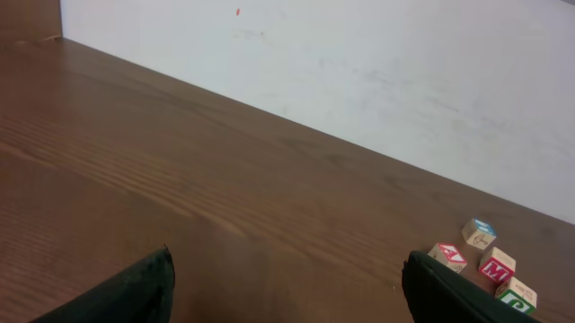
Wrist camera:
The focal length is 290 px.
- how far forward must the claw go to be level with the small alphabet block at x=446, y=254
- 199mm
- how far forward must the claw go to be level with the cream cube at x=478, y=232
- 272mm
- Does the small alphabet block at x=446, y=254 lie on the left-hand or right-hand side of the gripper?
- Right
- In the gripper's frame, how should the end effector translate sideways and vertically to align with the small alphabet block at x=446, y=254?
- 191mm to the right / 186mm down
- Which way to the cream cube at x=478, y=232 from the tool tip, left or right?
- Right
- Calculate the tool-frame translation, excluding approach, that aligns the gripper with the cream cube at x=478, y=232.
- 281mm to the right / 213mm down
